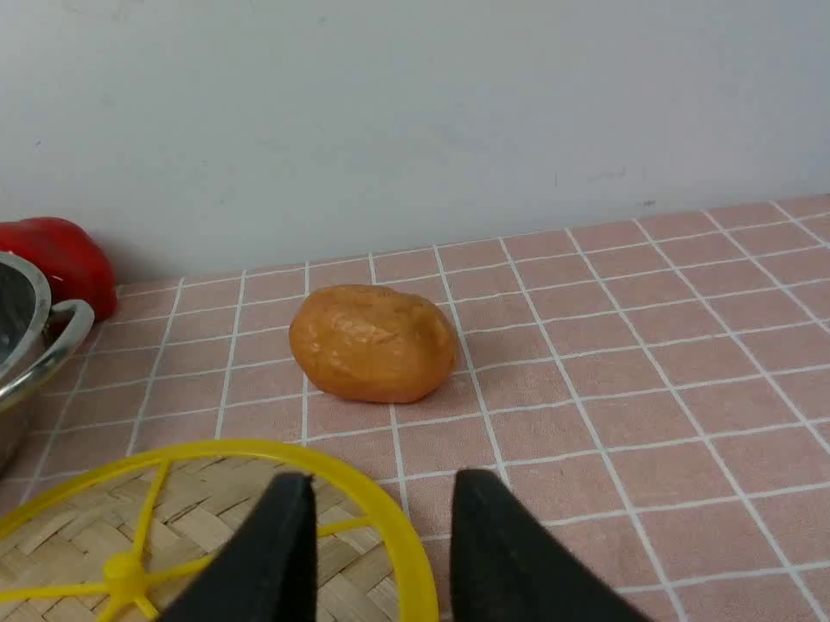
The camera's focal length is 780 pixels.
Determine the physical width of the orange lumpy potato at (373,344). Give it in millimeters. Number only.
62
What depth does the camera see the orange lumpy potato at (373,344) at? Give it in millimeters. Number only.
402
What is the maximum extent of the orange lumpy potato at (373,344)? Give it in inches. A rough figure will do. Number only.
4
